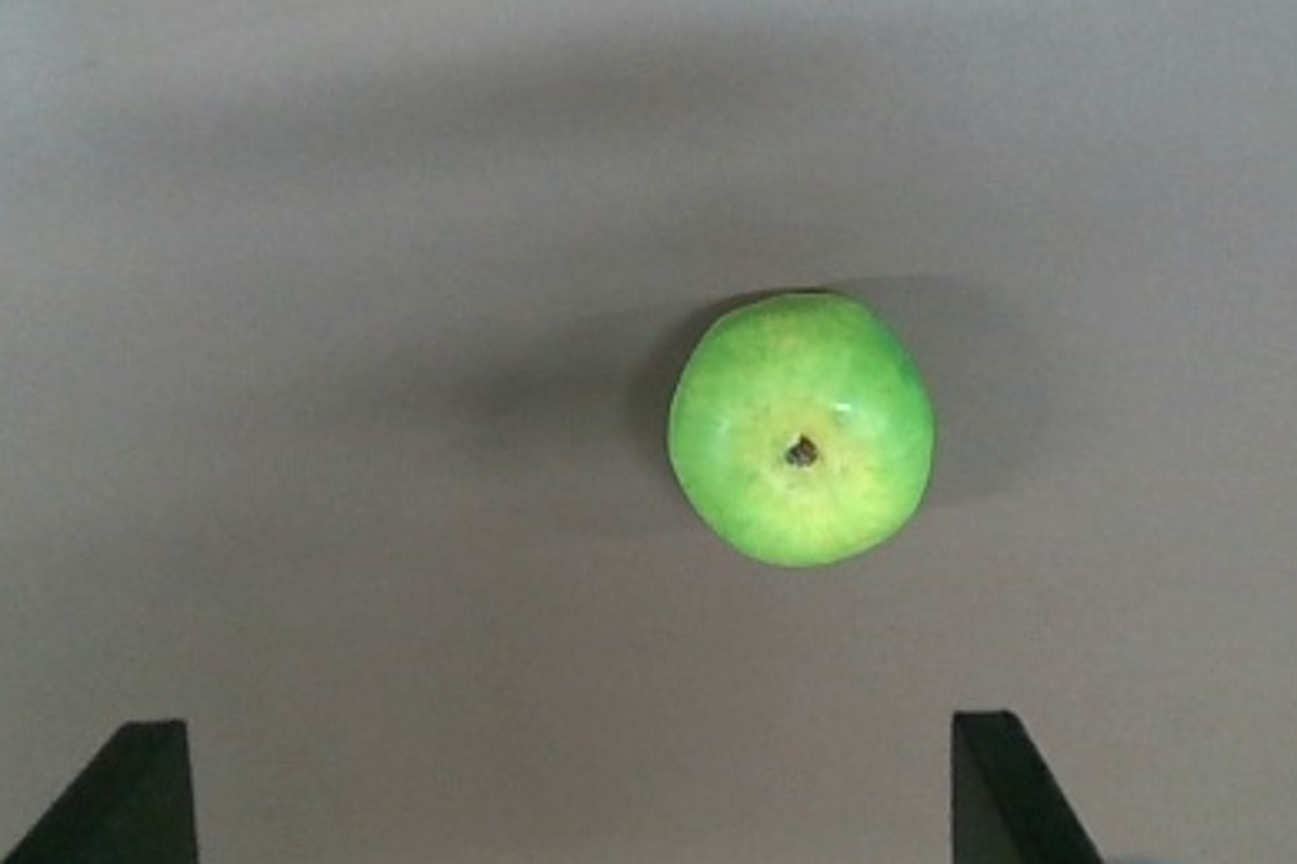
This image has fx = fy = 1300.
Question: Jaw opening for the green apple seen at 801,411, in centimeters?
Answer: Probably around 7.5 centimeters.

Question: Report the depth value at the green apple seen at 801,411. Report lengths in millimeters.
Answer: That's 357 millimeters.

